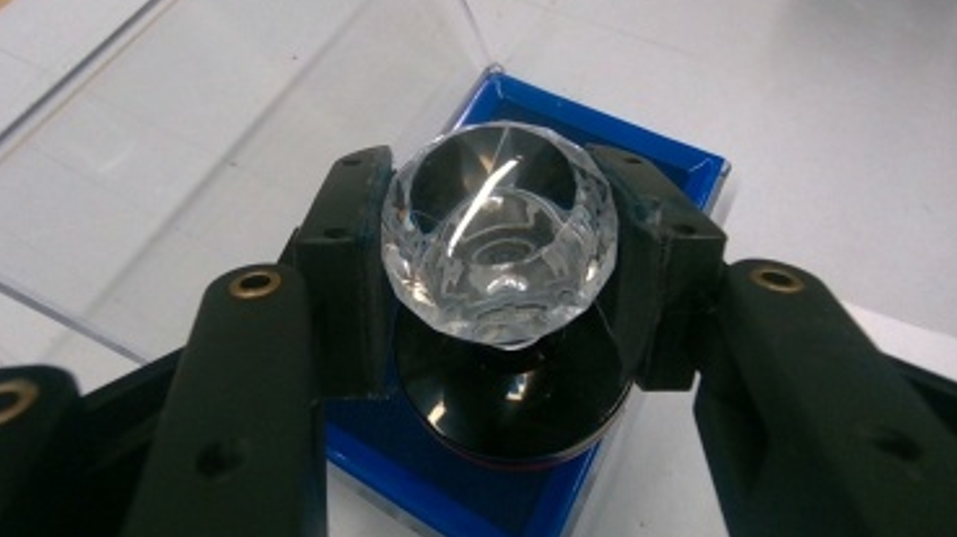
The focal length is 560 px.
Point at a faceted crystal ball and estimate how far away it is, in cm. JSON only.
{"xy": [499, 208], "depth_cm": 10.1}
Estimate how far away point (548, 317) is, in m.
0.092
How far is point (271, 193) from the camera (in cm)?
19.8
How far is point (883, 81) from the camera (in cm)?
20.3
